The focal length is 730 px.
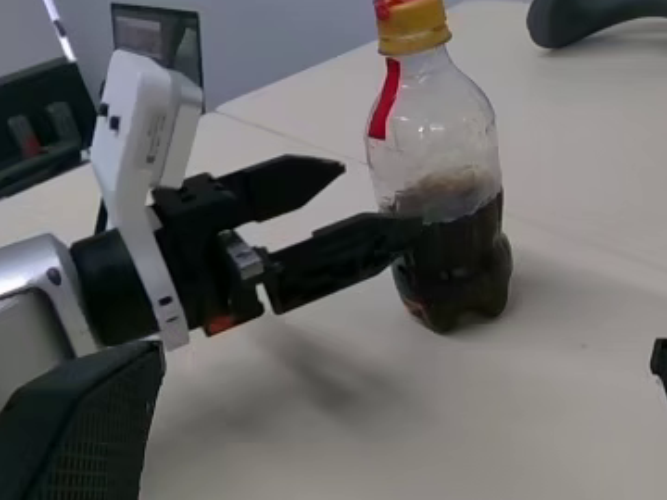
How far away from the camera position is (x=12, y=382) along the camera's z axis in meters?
0.266

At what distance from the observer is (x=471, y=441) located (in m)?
0.298

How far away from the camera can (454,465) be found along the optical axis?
289 millimetres

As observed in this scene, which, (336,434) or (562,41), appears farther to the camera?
(562,41)

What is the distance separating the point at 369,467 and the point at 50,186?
0.493 meters

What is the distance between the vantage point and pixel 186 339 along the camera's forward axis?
0.300m

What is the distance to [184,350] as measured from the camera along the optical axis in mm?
398

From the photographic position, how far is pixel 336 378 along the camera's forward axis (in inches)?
13.85

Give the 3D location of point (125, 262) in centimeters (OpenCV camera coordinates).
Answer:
(-8.1, 0.5, 28.2)

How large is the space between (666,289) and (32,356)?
28.7 cm

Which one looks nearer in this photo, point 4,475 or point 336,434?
point 4,475

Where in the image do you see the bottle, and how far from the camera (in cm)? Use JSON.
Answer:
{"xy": [432, 167], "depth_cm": 31.9}

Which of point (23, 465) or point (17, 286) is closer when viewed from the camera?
point (23, 465)

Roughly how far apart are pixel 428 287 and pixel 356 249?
0.178 ft

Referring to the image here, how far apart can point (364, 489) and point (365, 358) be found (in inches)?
3.25

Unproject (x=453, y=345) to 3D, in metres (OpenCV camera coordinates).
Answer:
(0.058, 0.047, 0.353)

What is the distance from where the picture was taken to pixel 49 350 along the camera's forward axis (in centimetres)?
27.2

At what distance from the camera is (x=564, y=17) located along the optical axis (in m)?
0.653
